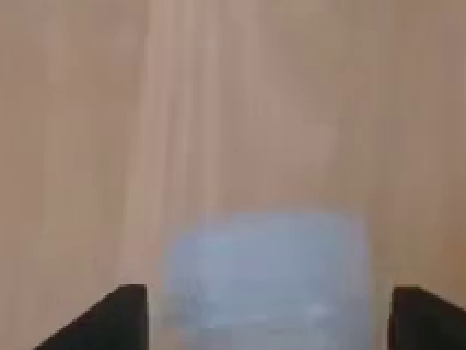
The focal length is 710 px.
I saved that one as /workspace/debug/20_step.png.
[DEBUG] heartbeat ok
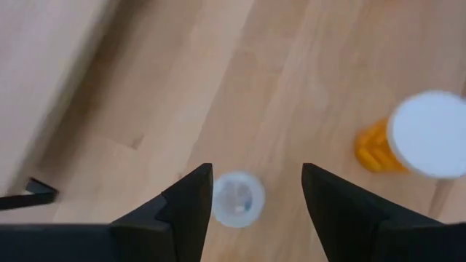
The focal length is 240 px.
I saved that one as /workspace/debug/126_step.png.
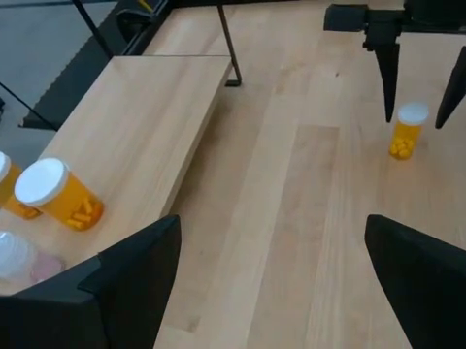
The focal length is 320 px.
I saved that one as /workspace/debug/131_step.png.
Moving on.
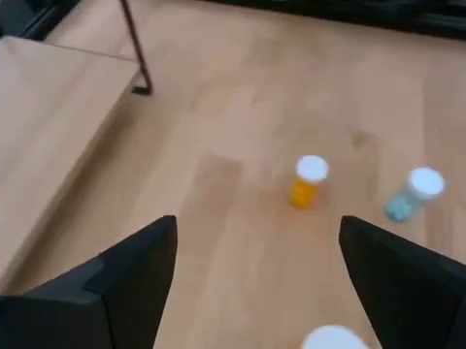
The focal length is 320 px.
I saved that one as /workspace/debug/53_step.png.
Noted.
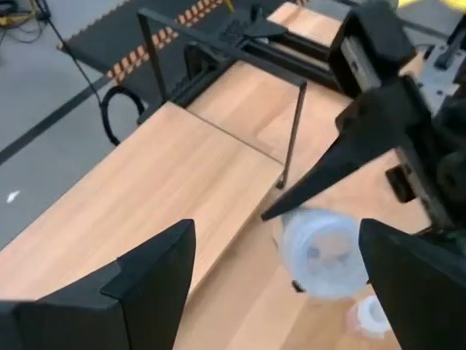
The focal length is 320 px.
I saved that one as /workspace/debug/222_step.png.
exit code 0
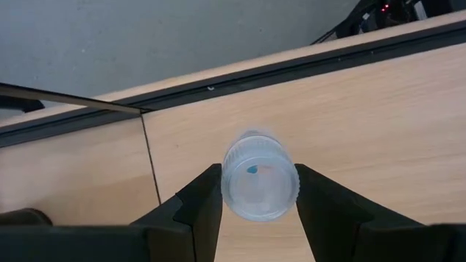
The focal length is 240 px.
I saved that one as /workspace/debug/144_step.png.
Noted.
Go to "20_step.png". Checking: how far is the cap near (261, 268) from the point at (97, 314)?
Measured point to point, the cap near (261, 268) and the point at (97, 314) are 63 mm apart.
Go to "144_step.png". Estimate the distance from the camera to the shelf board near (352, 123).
Relative to the camera, the shelf board near (352, 123) sits at a depth of 186 mm.
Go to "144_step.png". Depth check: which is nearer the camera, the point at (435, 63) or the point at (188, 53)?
Of the point at (435, 63) and the point at (188, 53), the shallower in depth is the point at (435, 63).
